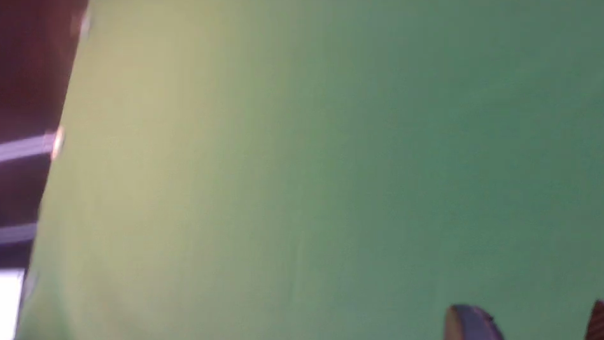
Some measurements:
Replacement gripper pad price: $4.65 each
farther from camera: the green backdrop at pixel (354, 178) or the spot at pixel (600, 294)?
the green backdrop at pixel (354, 178)

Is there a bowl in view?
No, there's no bowl in view.

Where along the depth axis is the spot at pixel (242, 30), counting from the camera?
87.6 cm

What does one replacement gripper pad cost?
One replacement gripper pad costs $4.65.

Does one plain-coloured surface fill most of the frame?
Yes, a single plain surface takes up most of it.

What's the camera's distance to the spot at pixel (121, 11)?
97.2 cm

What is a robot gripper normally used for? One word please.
Grasping

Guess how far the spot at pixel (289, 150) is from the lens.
80.7 cm

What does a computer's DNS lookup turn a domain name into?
An IP address

